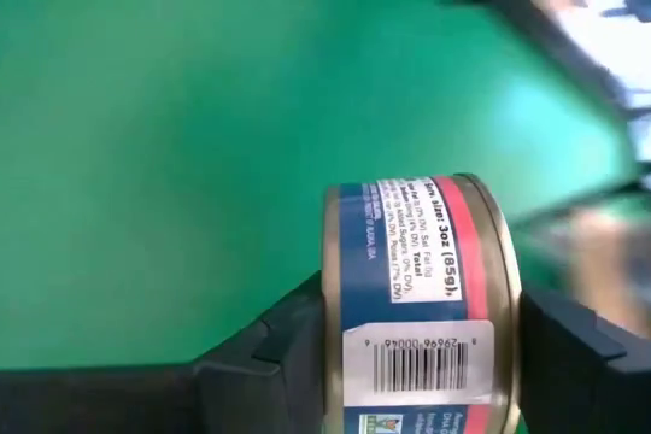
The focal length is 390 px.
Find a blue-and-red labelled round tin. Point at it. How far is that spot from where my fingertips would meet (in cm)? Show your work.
Where the fingertips would meet: pixel (420, 285), depth ≈ 10.9 cm
Blue-and-red labelled round tin: pixel (422, 282), depth ≈ 8.6 cm
Forward = object depth − fingertip depth = 8.6 − 10.9 = -2.3 cm
Right of the fingertips ≈ -0.2 cm
Down from the fingertips ≈ -0.4 cm
Total distance = √(forward² + right² + down²) = √((-2.3)² + (-0.2)² + (-0.4)²) = 2.3 cm
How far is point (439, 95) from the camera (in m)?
0.29
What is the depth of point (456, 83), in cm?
31.3
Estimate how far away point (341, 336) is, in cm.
8.3
